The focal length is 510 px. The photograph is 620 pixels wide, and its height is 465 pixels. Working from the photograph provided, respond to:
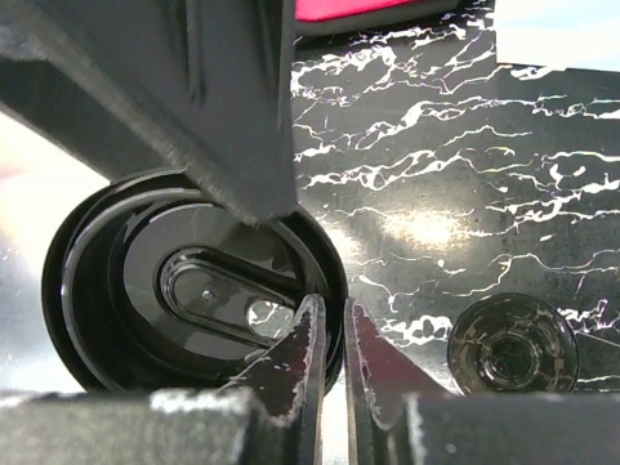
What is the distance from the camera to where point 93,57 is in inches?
3.66

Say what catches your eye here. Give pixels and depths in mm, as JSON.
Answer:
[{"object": "black coffee lid", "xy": [201, 295], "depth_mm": 163}, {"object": "small dark cup", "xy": [513, 343], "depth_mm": 426}]

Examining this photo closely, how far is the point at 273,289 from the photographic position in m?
0.160

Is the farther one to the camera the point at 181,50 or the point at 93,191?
the point at 93,191

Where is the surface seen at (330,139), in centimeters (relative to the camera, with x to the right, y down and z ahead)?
(2.3, -10.0, 54.6)

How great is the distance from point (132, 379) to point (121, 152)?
0.077m

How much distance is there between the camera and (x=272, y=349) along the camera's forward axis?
0.102 metres

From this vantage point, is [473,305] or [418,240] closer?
[473,305]

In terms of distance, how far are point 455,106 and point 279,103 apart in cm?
42.0

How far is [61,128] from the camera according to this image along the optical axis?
16.7 cm

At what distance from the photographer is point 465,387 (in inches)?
16.93

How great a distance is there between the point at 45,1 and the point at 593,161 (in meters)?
0.467

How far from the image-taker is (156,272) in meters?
0.158

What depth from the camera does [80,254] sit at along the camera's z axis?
0.145 meters

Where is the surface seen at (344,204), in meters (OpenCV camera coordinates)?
(0.036, -0.029, 0.519)

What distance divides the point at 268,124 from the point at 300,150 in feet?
1.432

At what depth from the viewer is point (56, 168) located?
0.677 m

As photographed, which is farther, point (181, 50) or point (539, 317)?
point (539, 317)
